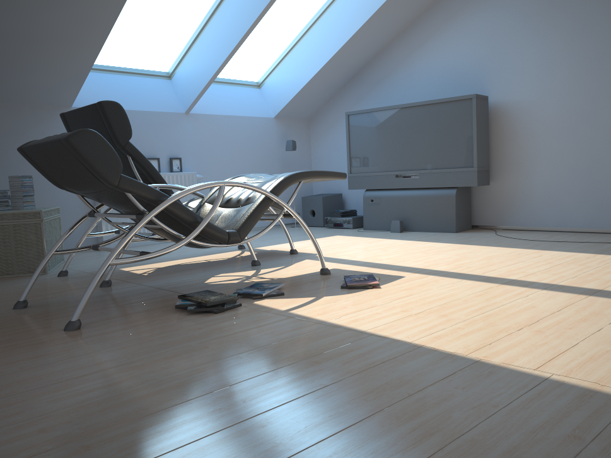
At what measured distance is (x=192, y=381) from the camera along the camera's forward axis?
6.18ft

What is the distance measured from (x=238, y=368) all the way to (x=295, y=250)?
9.71 feet

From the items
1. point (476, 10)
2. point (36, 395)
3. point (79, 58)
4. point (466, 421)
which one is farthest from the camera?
point (476, 10)

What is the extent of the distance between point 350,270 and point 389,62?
393cm

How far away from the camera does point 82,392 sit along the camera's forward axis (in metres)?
1.83

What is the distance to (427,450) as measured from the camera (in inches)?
52.6

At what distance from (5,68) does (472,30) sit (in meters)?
4.69

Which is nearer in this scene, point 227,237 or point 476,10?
point 227,237

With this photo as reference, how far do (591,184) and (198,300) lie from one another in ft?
13.9

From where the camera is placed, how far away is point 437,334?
7.48ft

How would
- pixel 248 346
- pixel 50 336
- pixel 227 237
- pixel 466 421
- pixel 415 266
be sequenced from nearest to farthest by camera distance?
pixel 466 421, pixel 248 346, pixel 50 336, pixel 227 237, pixel 415 266

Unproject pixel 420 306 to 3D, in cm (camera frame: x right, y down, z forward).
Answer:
(58, 39, 278)

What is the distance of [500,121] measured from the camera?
19.7 ft

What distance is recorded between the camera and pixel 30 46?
4.80 meters

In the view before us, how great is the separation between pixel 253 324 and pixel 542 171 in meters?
4.24

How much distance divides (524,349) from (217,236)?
1840 millimetres

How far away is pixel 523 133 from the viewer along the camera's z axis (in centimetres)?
583

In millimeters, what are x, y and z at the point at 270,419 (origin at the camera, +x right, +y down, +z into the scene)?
(-98, 530, 1555)

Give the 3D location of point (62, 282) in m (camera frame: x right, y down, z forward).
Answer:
(-1.74, 0.38, 4.03)

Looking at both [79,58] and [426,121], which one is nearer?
[79,58]

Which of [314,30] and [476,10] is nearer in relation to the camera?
[476,10]

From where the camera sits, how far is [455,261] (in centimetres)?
410

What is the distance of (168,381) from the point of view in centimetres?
190
